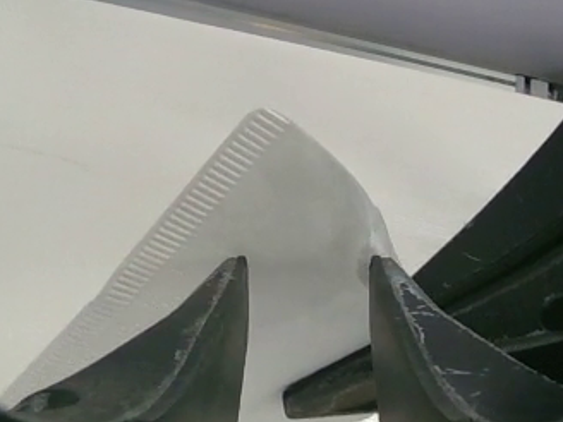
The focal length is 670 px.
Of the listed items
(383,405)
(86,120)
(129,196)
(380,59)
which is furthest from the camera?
(380,59)

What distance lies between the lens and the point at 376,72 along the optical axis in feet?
2.524

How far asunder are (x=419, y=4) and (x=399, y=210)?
279 millimetres

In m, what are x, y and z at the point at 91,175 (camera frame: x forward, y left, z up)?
(0.679, 0.189, 0.036)

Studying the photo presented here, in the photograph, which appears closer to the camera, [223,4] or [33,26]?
[33,26]

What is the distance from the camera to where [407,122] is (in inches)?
28.92

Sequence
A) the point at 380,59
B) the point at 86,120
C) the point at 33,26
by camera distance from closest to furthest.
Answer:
the point at 86,120 < the point at 33,26 < the point at 380,59

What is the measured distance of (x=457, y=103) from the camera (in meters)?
0.754

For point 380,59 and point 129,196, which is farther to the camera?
point 380,59

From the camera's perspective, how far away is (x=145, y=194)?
2.198 feet

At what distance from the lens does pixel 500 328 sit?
6.17 inches

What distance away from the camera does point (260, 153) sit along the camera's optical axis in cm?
14.2

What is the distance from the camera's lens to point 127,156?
69.2cm

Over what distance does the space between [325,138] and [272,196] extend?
0.577m

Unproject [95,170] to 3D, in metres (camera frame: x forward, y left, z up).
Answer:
(0.681, 0.186, 0.041)

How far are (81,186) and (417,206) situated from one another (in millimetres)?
337

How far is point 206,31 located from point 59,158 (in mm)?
232

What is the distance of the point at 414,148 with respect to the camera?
71.7 cm

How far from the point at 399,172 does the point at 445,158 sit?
5.7 centimetres

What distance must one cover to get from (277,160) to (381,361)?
0.048 metres

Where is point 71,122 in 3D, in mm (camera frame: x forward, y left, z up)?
(710, 219, 93)

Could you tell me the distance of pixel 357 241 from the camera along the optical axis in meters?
0.158
